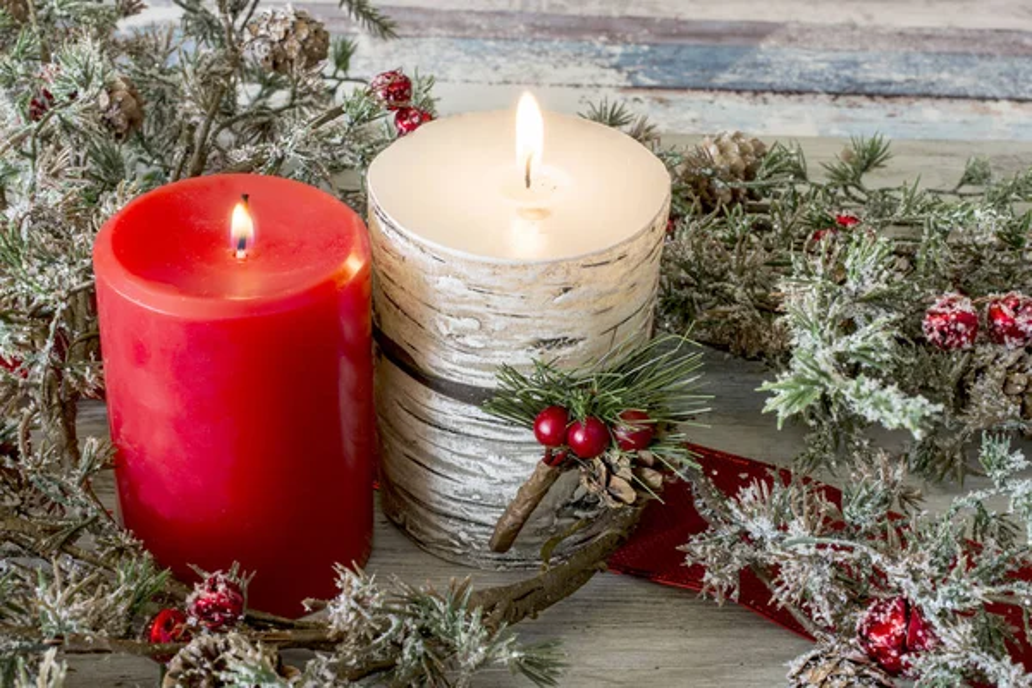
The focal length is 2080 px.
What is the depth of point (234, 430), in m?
0.550
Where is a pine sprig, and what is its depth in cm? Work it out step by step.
Location: (609, 386)
Opposite edges: (485, 405), (699, 375)
Size in pixels = √((699 - 485)² + (405 - 375)²) = 216 px
Actual size ≈ 5.7 cm
Depth = focal length × actual size / size in pixels = 2080 × 5.7 / 216 = 54.9 cm
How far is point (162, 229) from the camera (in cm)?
55.3
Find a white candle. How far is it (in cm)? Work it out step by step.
Location: (499, 300)
Opposite edges: (427, 547), (554, 114)
Size in pixels = √((554 - 427)² + (547 - 114)²) = 451 px
Actual size ≈ 12.6 cm
Depth = focal length × actual size / size in pixels = 2080 × 12.6 / 451 = 58.1 cm
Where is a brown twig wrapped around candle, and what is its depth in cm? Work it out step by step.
Location: (527, 499)
Opposite edges: (492, 551), (559, 453)
Size in pixels = √((559 - 492)² + (551 - 453)²) = 119 px
Actual size ≈ 3.2 cm
Depth = focal length × actual size / size in pixels = 2080 × 3.2 / 119 = 55.9 cm
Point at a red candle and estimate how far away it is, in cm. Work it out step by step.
Location: (241, 380)
Opposite edges: (214, 178), (272, 611)
Size in pixels = √((272 - 214)² + (611 - 178)²) = 437 px
Actual size ≈ 11.7 cm
Depth = focal length × actual size / size in pixels = 2080 × 11.7 / 437 = 55.7 cm
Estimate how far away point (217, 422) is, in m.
0.548
